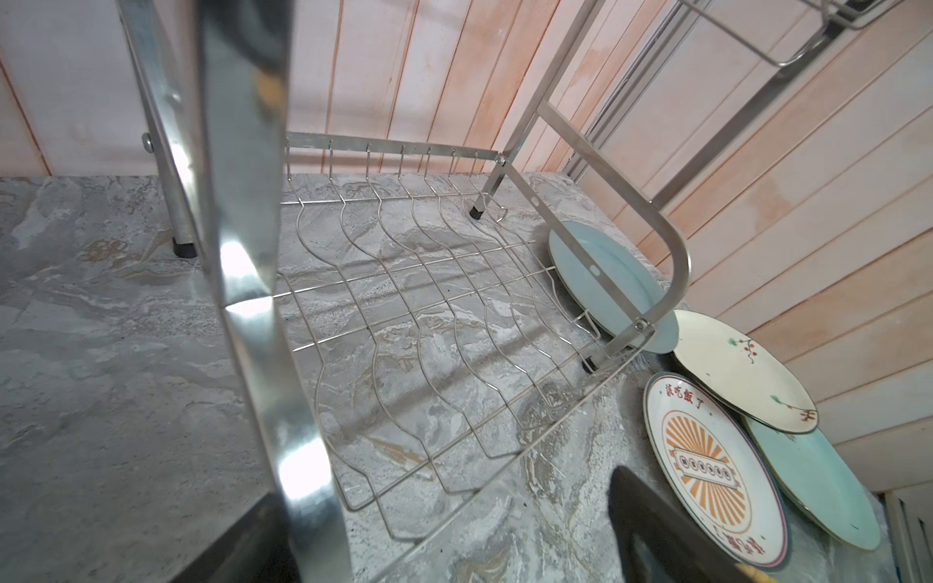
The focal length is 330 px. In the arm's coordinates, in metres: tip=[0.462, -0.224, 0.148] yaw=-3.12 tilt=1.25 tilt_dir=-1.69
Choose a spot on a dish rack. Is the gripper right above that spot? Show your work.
Dish rack: at (413, 343)
Where the gripper would land: (360, 560)
Offset right in the picture ~ 0.018 m
Offset up in the picture ~ 0.142 m
Picture right, in the arm's axes = (cos(yaw), sin(yaw)) = (cos(-3.12), sin(-3.12)) = (-1.000, -0.022)
Picture up, in the arm's axes = (-sin(yaw), cos(yaw)) = (0.022, -1.000)
Move = offset right * picture right + offset up * picture up = 0.018 * (-1.000, -0.022) + 0.142 * (0.022, -1.000) = (-0.015, -0.142) m
New position = tip + move = (0.462, -0.224) + (-0.015, -0.142) = (0.447, -0.366) m
Distance to move = sqrt((-0.015)**2 + (-0.142)**2) = 0.143 m
Lined up (within 0.02 m)? 0.143 >= 0.02, so no
